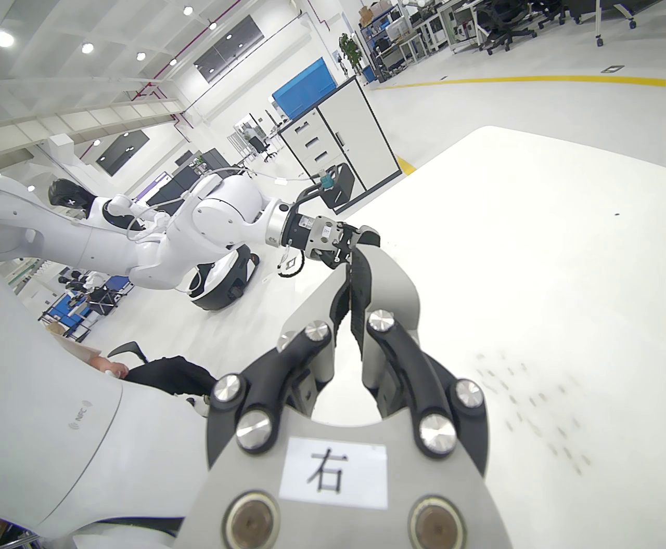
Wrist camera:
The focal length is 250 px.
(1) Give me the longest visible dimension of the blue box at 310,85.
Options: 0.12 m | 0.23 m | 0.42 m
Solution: 0.42 m
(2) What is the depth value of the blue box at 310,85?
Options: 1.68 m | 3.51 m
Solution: 1.68 m
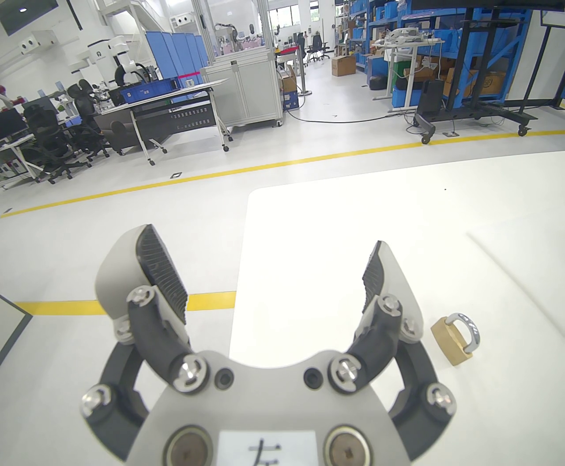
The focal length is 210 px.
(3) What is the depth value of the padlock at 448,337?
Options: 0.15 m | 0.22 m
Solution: 0.22 m
